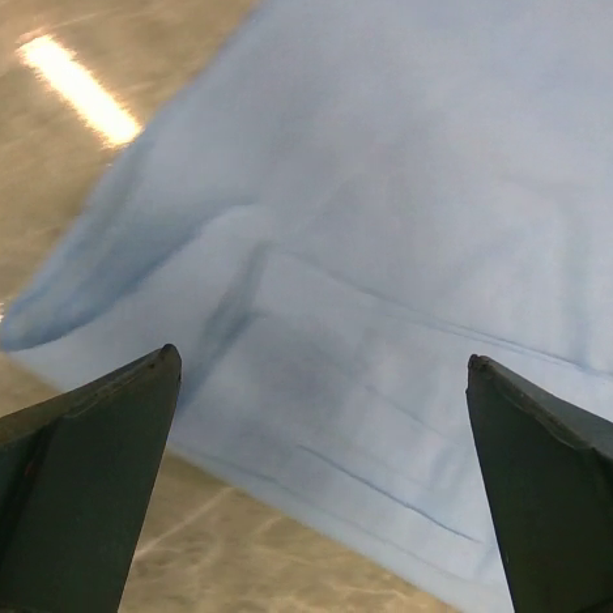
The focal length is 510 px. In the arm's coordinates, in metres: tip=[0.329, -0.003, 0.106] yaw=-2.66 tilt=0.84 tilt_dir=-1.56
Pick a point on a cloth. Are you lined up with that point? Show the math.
Cloth: at (409, 181)
Spot straight below the gripper: (238, 313)
Gap right in the picture ~ 0.089 m
Gap up in the picture ~ 0.062 m
Picture right, in the arm's axes = (cos(yaw), sin(yaw)) = (cos(-2.66), sin(-2.66)) = (-0.886, -0.463)
Picture up, in the arm's axes = (-sin(yaw), cos(yaw)) = (0.463, -0.886)
Move = gap right * picture right + gap up * picture up = 0.089 * (-0.886, -0.463) + 0.062 * (0.463, -0.886) = (-0.050, -0.096) m
New position = tip + move = (0.329, -0.003) + (-0.050, -0.096) = (0.279, -0.099) m
Length of the move = sqrt((-0.050)**2 + (-0.096)**2) = 0.108 m
Lined up (within 0.02 m)? 0.108 >= 0.02, so no
